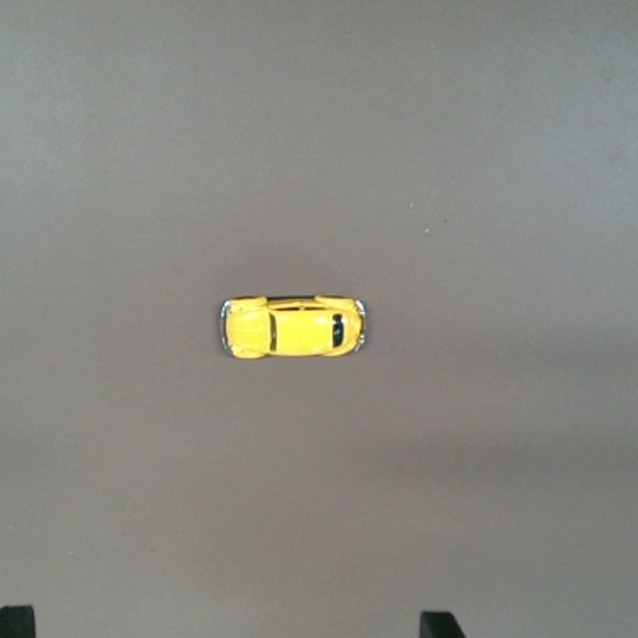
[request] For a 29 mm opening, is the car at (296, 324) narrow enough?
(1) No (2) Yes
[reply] (1)
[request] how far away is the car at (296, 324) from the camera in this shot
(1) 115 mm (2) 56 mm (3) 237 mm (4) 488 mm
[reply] (4)
